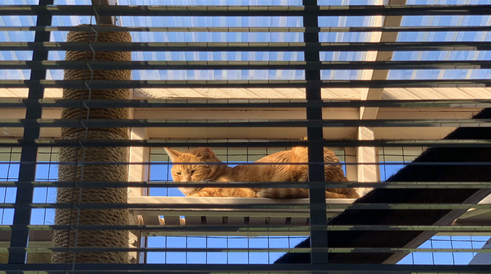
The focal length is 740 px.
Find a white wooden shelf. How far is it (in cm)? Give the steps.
Location: (226, 215)
Edges: (130, 209), (352, 202)
Size in the image = sqrt((352 - 130)**2 + (209 - 202)**2) = 222 px
Actual size ~ 52.9 cm
Depth = focal length * actual size / size in the image = 740 * 52.9 / 222 = 176.3 cm
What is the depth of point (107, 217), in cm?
138.5
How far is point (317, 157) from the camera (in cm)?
105.9
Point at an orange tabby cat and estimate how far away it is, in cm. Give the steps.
Location: (253, 173)
Edges: (171, 170), (346, 179)
Size in the image = sqrt((346 - 171)**2 + (179 - 170)**2) = 175 px
Actual size ~ 43.9 cm
Depth = focal length * actual size / size in the image = 740 * 43.9 / 175 = 185.6 cm
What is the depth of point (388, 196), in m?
1.18
